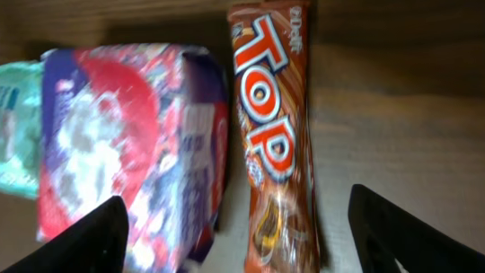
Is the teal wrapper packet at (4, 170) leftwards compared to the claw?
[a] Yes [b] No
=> a
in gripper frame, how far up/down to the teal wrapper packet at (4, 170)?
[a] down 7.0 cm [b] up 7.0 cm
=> a
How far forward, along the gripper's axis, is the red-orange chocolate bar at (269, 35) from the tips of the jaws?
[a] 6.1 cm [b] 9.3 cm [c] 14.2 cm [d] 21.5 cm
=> b
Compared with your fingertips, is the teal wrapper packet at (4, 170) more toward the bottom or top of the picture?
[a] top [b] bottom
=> a
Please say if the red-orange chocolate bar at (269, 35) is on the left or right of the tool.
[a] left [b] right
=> b
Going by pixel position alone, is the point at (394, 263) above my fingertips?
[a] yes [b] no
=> b
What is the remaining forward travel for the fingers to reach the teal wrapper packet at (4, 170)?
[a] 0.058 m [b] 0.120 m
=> b
